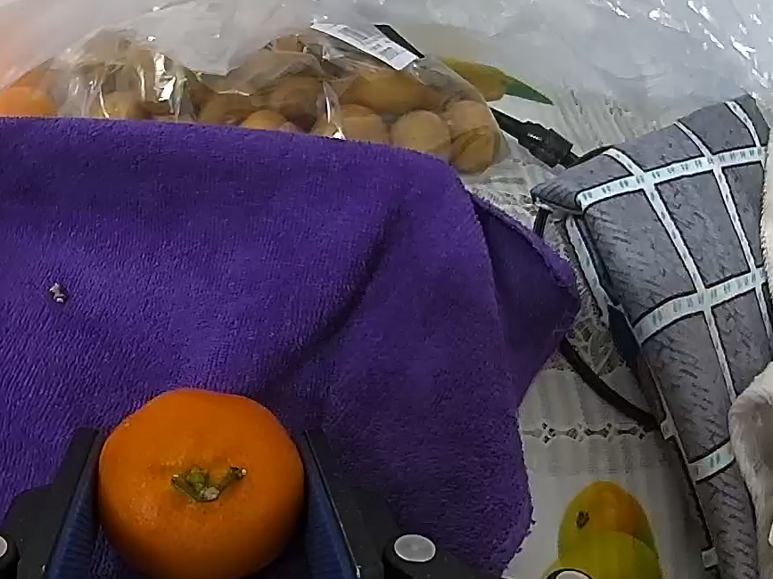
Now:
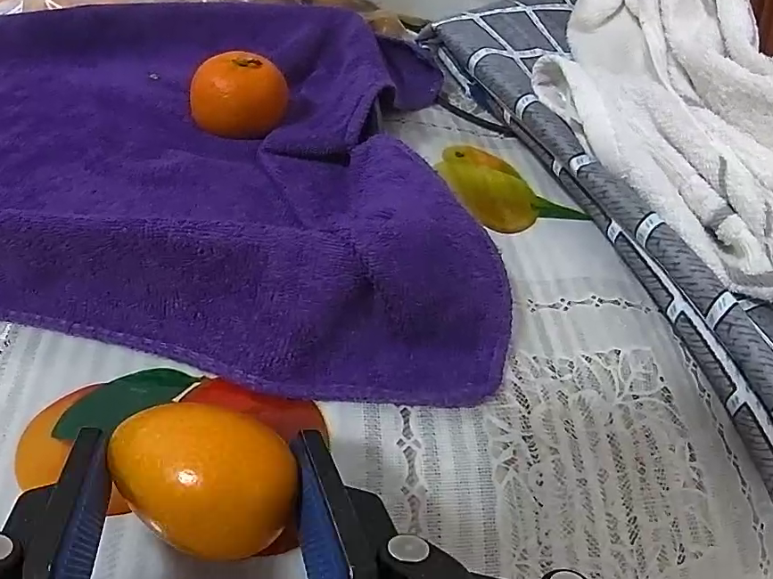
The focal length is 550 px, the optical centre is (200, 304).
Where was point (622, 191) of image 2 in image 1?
out of view
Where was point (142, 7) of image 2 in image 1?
[34, 132]
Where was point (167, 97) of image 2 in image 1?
[79, 389]
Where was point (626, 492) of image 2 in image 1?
out of view
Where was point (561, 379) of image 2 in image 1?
out of view
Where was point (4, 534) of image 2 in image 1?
on the gripper
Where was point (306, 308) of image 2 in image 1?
out of view
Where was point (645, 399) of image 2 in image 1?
out of view
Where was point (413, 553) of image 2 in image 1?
on the gripper
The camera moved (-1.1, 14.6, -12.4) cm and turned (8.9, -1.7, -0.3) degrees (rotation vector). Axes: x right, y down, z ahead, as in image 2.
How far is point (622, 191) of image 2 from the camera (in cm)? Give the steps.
In image 1: out of view, so can't triangulate
Estimated depth ≈ 16.4 cm
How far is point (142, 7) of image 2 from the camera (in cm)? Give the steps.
In image 1: (34, 132)
Lens distortion: too large to triangulate
Estimated depth ≈ 28.6 cm
